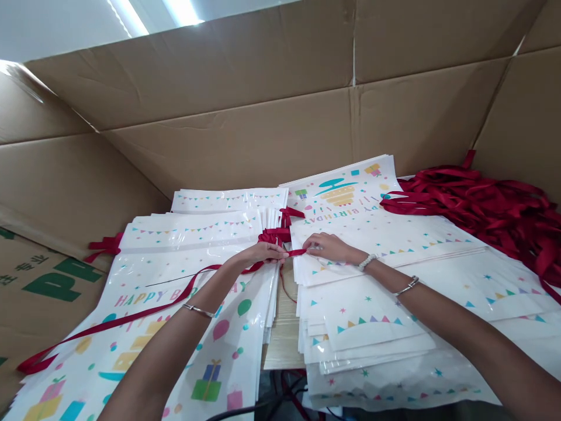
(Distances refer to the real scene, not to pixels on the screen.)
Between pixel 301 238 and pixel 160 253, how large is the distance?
40.5 centimetres

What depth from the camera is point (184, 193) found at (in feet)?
2.333

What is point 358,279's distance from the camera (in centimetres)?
34.3

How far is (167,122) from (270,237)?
500 mm

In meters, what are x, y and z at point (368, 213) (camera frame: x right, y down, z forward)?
(0.274, 0.013, 0.532)

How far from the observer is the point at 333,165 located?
610 mm

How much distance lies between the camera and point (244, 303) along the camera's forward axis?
1.302ft

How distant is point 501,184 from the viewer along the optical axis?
0.384 meters

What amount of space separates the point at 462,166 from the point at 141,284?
103.3 centimetres

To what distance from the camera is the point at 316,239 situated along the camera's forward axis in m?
0.422

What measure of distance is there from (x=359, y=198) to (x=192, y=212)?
1.915 ft

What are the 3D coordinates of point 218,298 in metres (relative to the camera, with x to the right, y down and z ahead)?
(-0.110, 0.212, 0.353)

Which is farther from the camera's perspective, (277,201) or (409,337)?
(277,201)

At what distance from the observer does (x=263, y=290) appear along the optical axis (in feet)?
1.355

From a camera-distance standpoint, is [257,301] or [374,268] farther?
[257,301]

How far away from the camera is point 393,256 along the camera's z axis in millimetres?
362

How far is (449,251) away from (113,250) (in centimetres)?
82.8

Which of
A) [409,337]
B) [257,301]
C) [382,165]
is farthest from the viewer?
[382,165]

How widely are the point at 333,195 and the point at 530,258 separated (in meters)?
0.514

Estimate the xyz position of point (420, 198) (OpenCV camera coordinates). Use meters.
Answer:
(0.420, -0.050, 0.492)

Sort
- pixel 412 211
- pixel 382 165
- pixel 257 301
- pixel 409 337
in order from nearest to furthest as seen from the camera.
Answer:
pixel 409 337 < pixel 257 301 < pixel 412 211 < pixel 382 165

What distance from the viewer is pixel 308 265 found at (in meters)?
0.410
